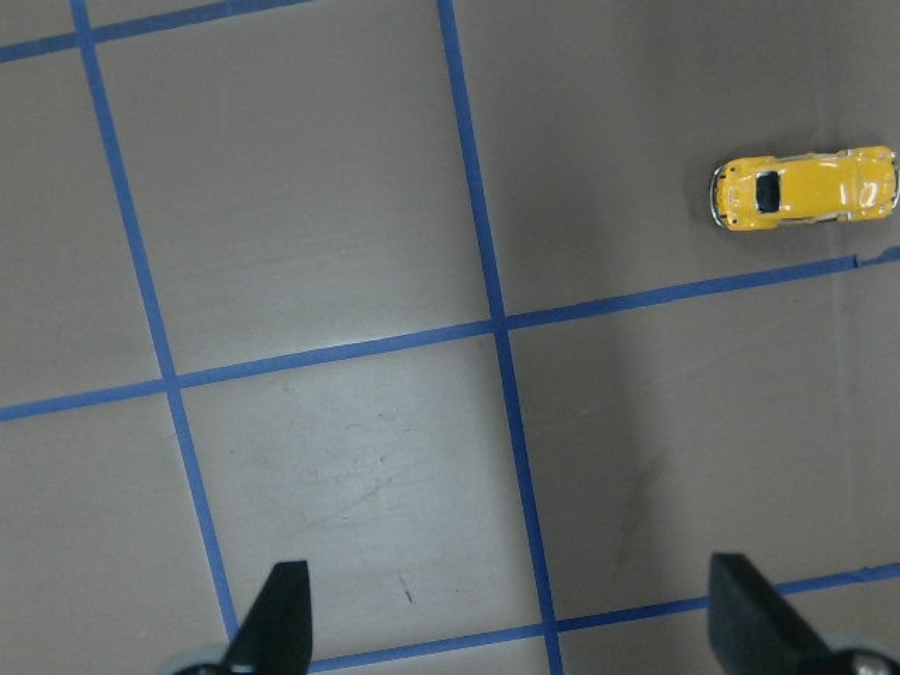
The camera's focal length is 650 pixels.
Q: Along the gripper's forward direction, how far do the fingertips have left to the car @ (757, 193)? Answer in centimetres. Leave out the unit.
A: 27.8
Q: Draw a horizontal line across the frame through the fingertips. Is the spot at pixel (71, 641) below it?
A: yes
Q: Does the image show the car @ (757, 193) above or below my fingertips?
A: above
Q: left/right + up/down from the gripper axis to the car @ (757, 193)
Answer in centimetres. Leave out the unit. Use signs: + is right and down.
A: [18.6, -12.5]
